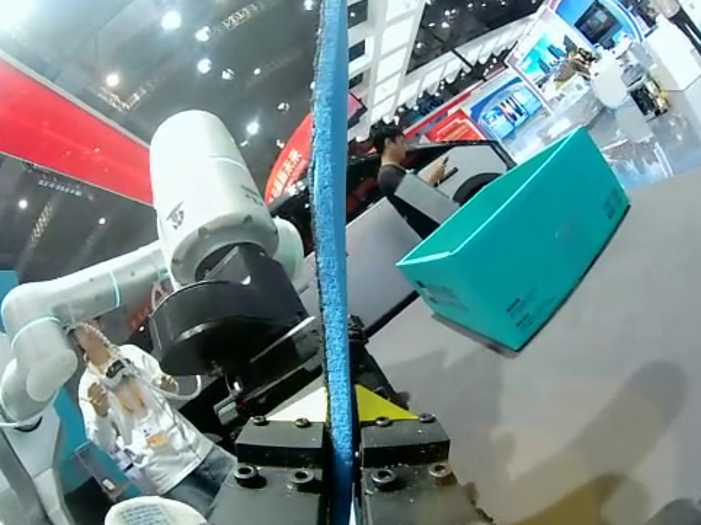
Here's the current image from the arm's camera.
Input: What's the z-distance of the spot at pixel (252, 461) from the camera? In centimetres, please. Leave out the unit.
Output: 6.8
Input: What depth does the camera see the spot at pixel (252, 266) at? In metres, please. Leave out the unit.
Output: 0.193
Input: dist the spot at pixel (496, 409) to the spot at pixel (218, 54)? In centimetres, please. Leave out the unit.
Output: 598.4
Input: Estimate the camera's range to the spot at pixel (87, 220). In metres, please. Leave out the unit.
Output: 4.475
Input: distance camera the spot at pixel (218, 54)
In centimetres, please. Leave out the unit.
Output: 416.0
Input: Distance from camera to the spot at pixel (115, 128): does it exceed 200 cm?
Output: Yes
